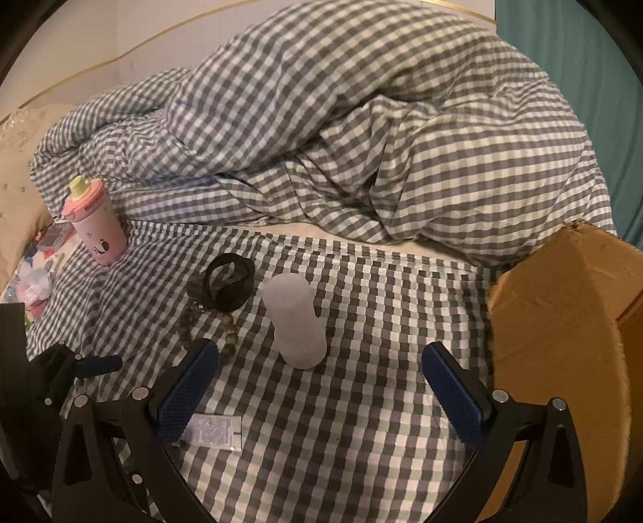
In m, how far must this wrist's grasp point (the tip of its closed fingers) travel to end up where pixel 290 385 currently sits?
0.103

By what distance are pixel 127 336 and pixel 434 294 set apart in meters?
0.368

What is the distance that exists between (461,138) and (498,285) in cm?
14.9

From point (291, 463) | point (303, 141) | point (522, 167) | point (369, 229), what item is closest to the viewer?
point (291, 463)

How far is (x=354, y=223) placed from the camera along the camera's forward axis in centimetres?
31.5

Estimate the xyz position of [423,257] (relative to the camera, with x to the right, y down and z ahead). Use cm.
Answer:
(12.6, -1.5, 28.9)

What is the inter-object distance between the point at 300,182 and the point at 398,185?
5.22 inches

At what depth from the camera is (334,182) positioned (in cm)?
29.6

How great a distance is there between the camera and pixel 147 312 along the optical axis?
0.250 m

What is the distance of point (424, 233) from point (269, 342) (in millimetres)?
210

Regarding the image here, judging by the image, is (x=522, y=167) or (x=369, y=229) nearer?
(x=522, y=167)

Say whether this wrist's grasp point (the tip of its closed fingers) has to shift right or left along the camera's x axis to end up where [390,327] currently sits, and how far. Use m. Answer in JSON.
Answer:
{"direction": "right", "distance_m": 0.068}

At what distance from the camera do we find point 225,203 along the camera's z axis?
0.334 metres

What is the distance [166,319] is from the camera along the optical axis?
9.72 inches

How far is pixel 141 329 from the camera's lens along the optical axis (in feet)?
0.765

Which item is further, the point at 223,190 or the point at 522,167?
the point at 223,190

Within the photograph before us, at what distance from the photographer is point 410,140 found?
0.212 m

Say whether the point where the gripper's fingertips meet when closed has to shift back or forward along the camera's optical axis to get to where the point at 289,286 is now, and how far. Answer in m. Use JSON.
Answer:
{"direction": "forward", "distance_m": 0.032}

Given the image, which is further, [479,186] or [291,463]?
[479,186]

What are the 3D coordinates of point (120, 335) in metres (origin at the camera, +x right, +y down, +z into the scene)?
(-0.249, 0.081, 0.224)

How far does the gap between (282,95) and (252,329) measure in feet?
0.821

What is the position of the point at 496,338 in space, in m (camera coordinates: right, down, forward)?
(0.145, 0.057, 0.163)

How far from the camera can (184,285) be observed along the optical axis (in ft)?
0.919

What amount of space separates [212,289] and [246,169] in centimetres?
16.7

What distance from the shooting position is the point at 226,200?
332mm

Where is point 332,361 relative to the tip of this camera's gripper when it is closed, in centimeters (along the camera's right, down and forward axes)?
(0.9, 4.8, 8.8)

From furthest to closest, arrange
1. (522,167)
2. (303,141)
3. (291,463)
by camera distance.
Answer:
(303,141), (522,167), (291,463)
